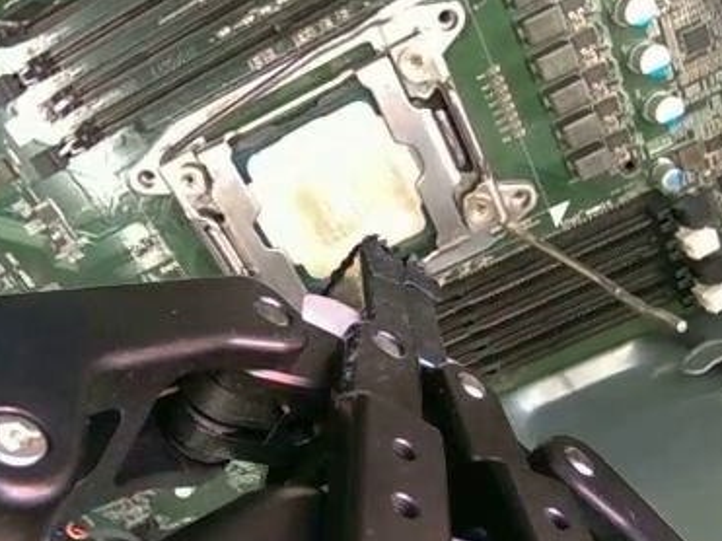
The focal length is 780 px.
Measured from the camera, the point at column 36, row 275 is twenty-three centimetres away.
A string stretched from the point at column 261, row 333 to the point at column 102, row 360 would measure three centimetres.
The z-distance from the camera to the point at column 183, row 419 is ten centimetres.
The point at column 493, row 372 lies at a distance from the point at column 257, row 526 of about nineteen centimetres.
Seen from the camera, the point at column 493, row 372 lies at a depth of twenty-six centimetres.
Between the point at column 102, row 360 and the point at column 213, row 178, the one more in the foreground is the point at column 102, row 360.
